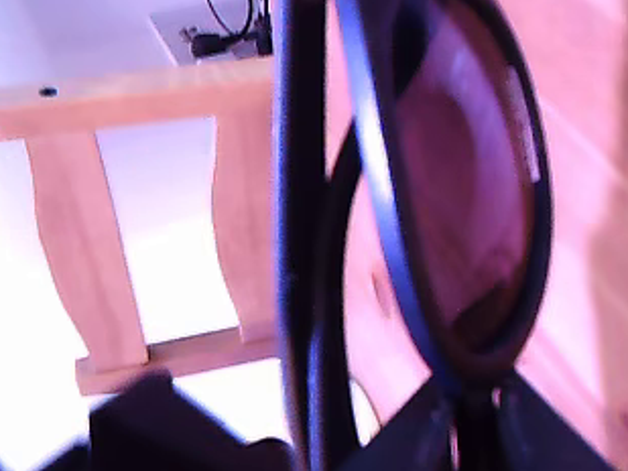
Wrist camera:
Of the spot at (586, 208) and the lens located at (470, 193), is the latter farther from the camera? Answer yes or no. No.
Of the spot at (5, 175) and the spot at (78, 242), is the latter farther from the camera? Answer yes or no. No.
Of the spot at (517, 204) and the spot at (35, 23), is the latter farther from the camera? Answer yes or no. Yes.
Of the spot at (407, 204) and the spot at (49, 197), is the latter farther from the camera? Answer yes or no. Yes.
